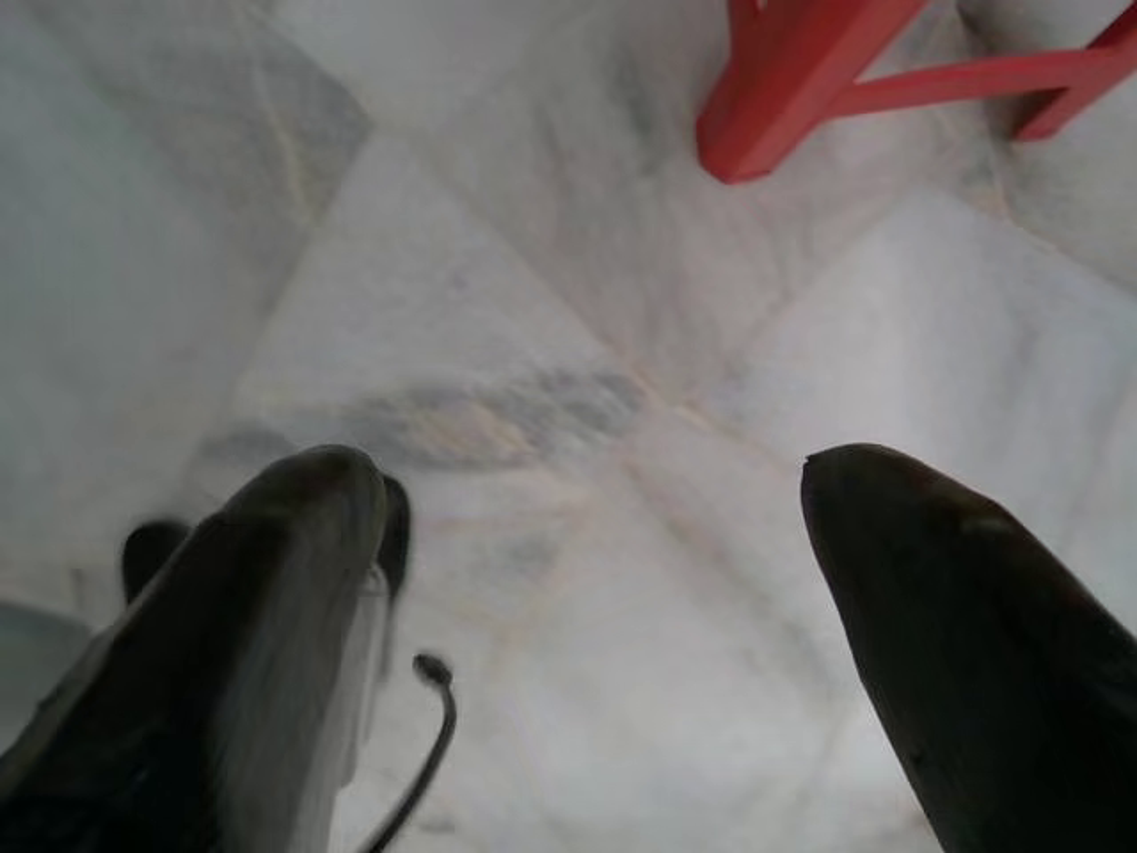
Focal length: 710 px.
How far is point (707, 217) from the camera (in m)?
0.638
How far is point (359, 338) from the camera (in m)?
0.627
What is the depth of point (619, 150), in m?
0.632
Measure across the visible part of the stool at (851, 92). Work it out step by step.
Physical size ≈ 31.9 cm
Opposite edges: (709, 92), (1107, 92)
Size in pixels = 1107 − 709 = 398 px
